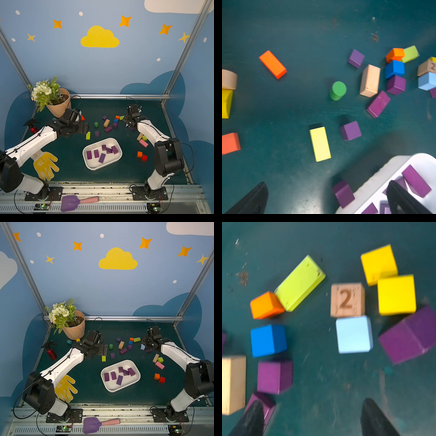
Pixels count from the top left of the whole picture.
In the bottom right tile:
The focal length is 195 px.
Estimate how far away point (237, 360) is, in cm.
25.0
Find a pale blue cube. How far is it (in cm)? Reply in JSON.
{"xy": [353, 334], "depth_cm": 18.3}
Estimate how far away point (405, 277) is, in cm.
17.4
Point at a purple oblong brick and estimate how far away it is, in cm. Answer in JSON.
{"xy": [413, 334], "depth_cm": 16.6}
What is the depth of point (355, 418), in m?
0.201
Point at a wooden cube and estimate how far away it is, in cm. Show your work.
Pixel: (346, 299)
Endpoints: (330, 300), (364, 300)
Size in the image = 364 - 330 = 34 px
Real size ≈ 3.3 cm
Depth = focal length * real size / size in the image = 195 * 3.3 / 34 = 18.9 cm
